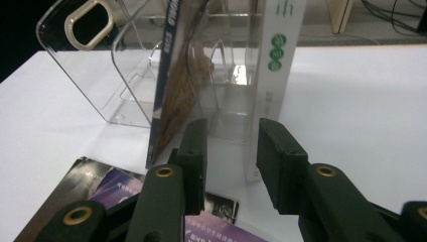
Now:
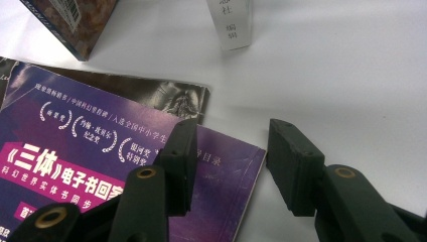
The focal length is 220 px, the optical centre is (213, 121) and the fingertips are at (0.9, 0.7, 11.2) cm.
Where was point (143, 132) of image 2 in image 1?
[200, 227]
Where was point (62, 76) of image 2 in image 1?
[138, 179]
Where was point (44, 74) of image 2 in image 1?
[125, 176]
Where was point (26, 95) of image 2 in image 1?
[110, 190]
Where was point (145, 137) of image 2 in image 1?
[201, 231]
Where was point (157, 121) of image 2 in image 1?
[209, 221]
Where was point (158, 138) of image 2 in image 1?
[210, 232]
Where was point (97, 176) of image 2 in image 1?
out of view
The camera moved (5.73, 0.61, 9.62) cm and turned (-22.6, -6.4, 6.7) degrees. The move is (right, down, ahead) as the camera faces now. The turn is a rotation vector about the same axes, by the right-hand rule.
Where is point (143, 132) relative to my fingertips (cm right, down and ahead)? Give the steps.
Same point in image 1: (200, 227)
Lens distortion: small
Corrected for the turn = (200, 227) rotated by (22.6, 6.4, -6.7) degrees = (231, 133)
Parallax in x = 231 - 143 = 88 px
Pixels from centre = 231 - 213 = 18 px
Depth = (focal length * move right - pixels from centre * move ahead) / parallax = (220 * 5.73 - 18 * 9.62) / 88 = (1260.6 - 173.16) / 88 = 1087.44 / 88 = 12.4 cm
Right of the camera = (x - centre x) * depth / focal length = (143 - 213) * 12.4 / 220 = -3.9 cm
Down from the camera = (y - centre y) * depth / focal length = (132 - 121) * 12.4 / 220 = 0.6 cm
Offset = (right, down, depth) - fingertips = (-3.9, 0.6, 12.4) - (0.9, 0.7, 11.2) = (-4.8, -0.1, 1.2) cm
Between the fingers? maybe
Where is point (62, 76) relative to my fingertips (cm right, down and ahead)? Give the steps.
Same point in image 1: (138, 179)
Lens distortion: small
Corrected for the turn = (138, 179) rotated by (22.6, 6.4, -6.7) degrees = (168, 97)
Parallax in x = 168 - 62 = 106 px
Pixels from centre = 168 - 213 = -45 px
Depth = (focal length * move right - pixels from centre * move ahead) / parallax = (220 * 5.73 - (-45) * 9.62) / 106 = (1260.6 - (-432.9)) / 106 = 1693.5 / 106 = 16.0 cm
Right of the camera = (x - centre x) * depth / focal length = (62 - 213) * 16.0 / 220 = -11.0 cm
Down from the camera = (y - centre y) * depth / focal length = (76 - 121) * 16.0 / 220 = -3.3 cm
Offset = (right, down, depth) - fingertips = (-11.0, -3.3, 16.0) - (0.9, 0.7, 11.2) = (-11.9, -4.0, 4.8) cm
Between the fingers? no
